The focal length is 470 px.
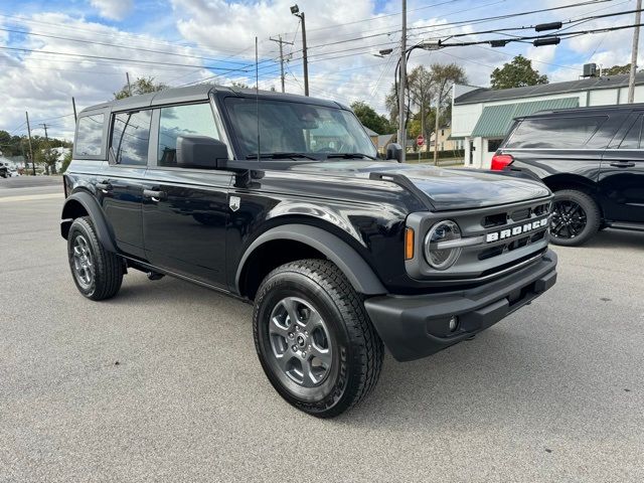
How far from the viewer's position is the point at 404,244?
2236mm

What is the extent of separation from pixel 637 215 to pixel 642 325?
289 centimetres

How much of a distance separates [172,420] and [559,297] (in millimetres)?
3770

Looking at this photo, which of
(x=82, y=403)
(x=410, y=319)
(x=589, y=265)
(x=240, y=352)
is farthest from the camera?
(x=589, y=265)

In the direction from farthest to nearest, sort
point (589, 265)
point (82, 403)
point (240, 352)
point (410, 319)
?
1. point (589, 265)
2. point (240, 352)
3. point (82, 403)
4. point (410, 319)

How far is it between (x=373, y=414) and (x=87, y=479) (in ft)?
4.78

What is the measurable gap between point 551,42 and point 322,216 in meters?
16.2

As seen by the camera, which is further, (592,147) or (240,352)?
(592,147)

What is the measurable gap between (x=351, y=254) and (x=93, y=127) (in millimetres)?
3545

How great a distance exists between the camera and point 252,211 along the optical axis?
291 centimetres

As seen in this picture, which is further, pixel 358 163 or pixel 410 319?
pixel 358 163

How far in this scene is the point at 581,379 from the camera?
3.01 metres

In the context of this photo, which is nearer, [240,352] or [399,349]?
[399,349]

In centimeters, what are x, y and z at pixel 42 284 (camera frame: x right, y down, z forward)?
(-319, 49, 539)

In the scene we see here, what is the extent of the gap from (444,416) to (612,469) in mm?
806

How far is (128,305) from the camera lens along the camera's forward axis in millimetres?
4570

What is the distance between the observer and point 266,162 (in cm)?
312

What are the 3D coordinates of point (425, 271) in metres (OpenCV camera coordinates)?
(0.49, 0.14, 2.24)

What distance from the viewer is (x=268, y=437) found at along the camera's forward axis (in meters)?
2.45

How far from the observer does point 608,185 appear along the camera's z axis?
632 centimetres

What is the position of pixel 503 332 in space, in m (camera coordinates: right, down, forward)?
(1.45, 0.73, 3.77)

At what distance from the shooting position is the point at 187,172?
3.40 meters

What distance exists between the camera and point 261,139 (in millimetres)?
3336
